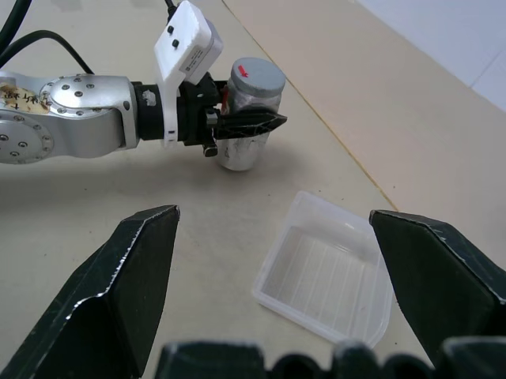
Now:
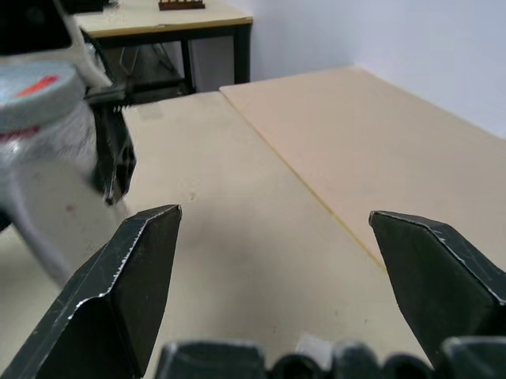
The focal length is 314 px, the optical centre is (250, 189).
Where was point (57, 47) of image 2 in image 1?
out of view
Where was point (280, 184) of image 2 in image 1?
hidden
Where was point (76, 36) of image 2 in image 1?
out of view
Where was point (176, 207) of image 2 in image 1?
on the gripper
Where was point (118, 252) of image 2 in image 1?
on the gripper
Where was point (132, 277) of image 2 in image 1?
on the gripper
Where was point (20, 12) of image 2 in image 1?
out of view
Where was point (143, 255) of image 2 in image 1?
on the gripper
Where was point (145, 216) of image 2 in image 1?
on the gripper
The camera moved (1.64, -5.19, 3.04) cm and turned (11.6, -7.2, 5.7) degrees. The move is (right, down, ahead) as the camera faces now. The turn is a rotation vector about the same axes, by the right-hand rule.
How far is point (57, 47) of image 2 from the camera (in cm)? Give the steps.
Match in image 1: out of view, so can't triangulate
Estimated depth ~ 14.6 cm
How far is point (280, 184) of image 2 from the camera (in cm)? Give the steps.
Match in image 1: hidden, so can't triangulate
Estimated depth ~ 43.7 cm
